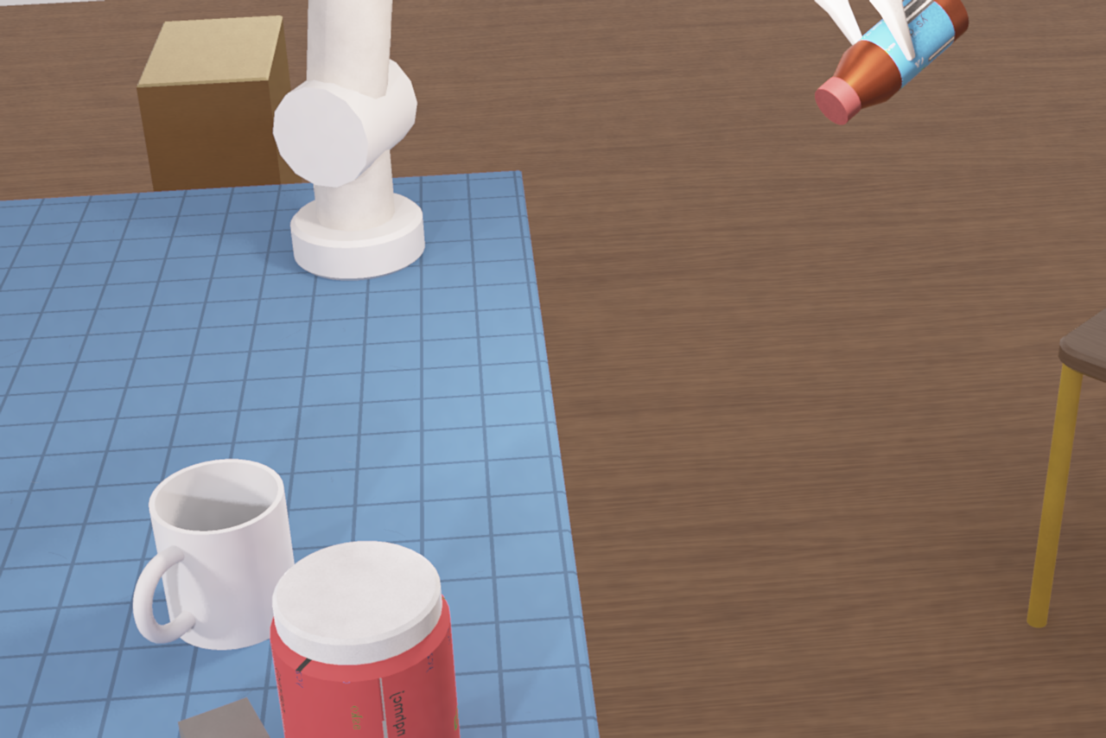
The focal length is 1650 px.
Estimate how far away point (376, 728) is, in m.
0.75
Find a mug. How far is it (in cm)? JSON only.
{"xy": [219, 563], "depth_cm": 89.8}
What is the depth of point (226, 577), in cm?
90.3
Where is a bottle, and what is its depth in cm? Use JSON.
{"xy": [886, 60], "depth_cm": 110.4}
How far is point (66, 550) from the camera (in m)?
1.01
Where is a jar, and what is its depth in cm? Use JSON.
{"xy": [364, 645], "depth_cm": 73.0}
